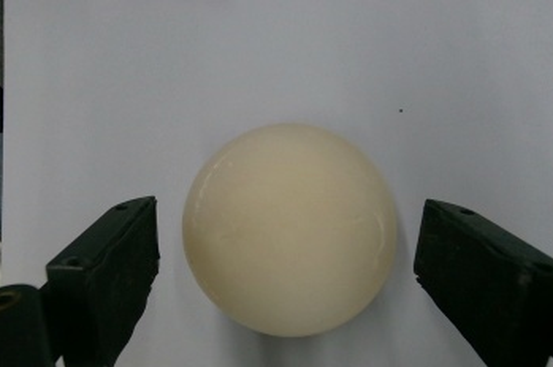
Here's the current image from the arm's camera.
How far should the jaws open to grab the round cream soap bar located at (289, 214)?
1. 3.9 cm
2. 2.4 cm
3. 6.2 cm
3.

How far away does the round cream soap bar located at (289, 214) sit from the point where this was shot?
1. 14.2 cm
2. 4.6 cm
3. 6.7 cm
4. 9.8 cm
4.

